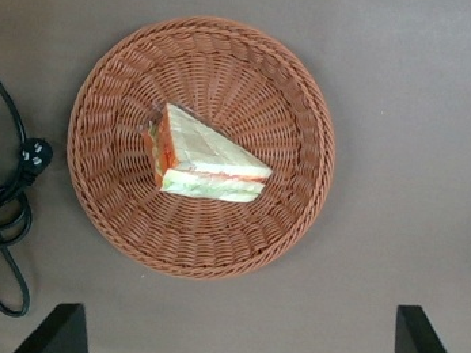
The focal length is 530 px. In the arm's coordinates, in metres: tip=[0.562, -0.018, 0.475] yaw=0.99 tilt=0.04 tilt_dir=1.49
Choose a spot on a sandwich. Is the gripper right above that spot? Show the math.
Sandwich: at (201, 159)
Spot straight below the gripper: (259, 131)
Offset right in the picture ≈ -0.057 m
Offset up in the picture ≈ -0.016 m
Picture right, in the arm's axes = (cos(yaw), sin(yaw)) = (cos(0.99), sin(0.99)) = (0.549, 0.836)
Picture up, in the arm's axes = (-sin(yaw), cos(yaw)) = (-0.836, 0.549)
Move = offset right · picture right + offset up · picture up = -0.057 · (0.549, 0.836) + (-0.016) · (-0.836, 0.549) = (-0.018, -0.056) m
Goal = tip + move = (0.562, -0.018) + (-0.018, -0.056) = (0.544, -0.074) m
Distance to move = √((-0.018)² + (-0.056)²) = 0.059 m
Lined up (within 0.02 m)? 0.059 ≥ 0.02, so no
